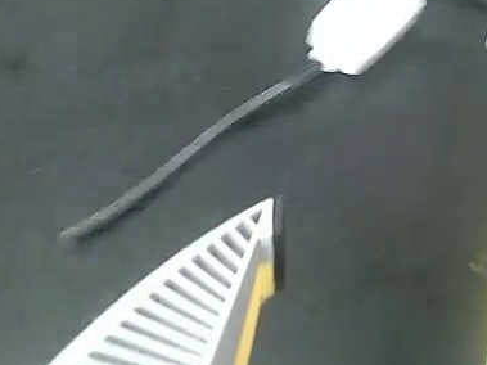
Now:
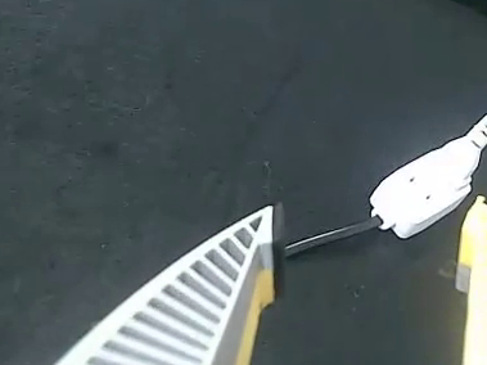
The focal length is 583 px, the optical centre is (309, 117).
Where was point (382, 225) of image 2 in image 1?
[326, 69]
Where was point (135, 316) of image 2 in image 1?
on the gripper
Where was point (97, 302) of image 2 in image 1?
[48, 224]
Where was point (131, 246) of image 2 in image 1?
[68, 159]
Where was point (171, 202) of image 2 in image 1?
[98, 103]
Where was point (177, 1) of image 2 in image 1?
out of view
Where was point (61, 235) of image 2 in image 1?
out of view
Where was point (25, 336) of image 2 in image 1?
out of view
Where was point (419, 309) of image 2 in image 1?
[377, 144]
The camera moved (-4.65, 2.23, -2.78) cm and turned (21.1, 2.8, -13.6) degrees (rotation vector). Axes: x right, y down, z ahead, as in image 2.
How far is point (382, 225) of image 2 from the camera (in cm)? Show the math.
Same point in image 1: (326, 69)
Lens distortion: small
Corrected for the turn = (326, 69) rotated by (-21.1, -2.8, 13.6) degrees = (282, 289)
Disparity in x = 282 - 382 = -100 px
Pixels from centre = 282 - 309 = -27 px
Depth = (focal length · move right - pixels from centre · move ahead) / disparity = (583 · (-4.65) - (-27) · (-2.78)) / (-100) = (-2710.95 - 75.06) / (-100) = -2786.01 / (-100) = 27.9 cm
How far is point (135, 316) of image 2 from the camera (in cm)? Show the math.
Same point in image 1: it moves with the camera, so can't triangulate
Depth ≈ 8.9 cm
